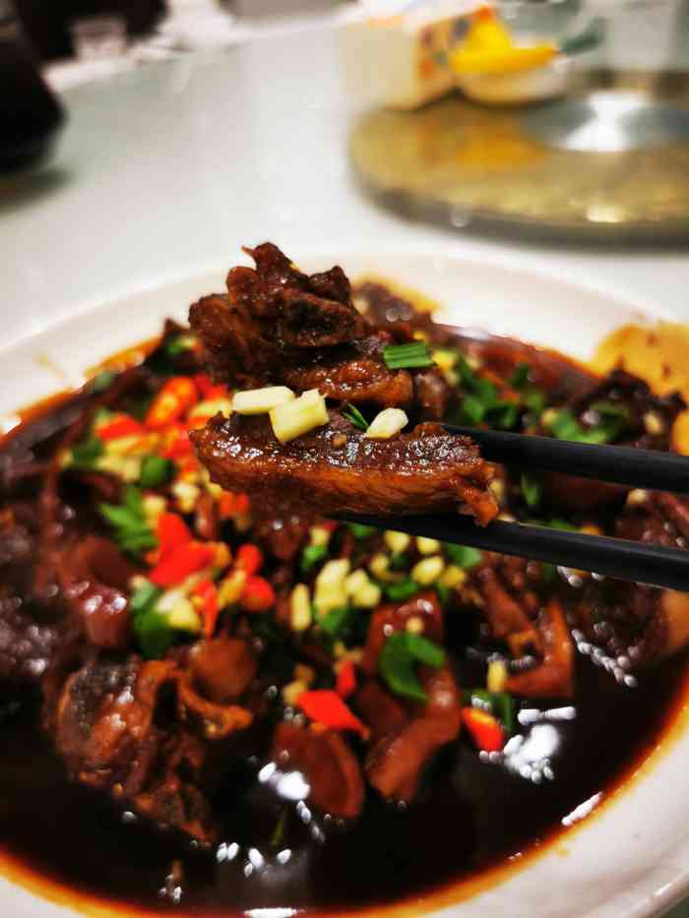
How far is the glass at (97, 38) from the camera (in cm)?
100.0
